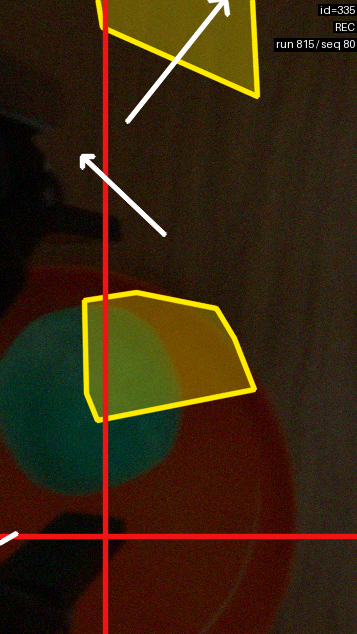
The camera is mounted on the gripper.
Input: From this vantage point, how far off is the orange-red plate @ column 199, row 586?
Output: 0.230 m
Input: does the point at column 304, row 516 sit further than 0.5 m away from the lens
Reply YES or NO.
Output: NO
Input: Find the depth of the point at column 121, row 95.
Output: 0.226 m
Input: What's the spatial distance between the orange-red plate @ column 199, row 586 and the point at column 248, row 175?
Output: 0.178 m
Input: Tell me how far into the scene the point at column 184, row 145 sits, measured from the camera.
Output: 0.225 m
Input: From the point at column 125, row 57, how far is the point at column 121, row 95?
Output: 0.017 m
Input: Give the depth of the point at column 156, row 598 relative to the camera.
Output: 0.231 m
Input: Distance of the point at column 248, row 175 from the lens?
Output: 0.225 m
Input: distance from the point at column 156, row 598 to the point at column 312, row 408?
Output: 0.106 m
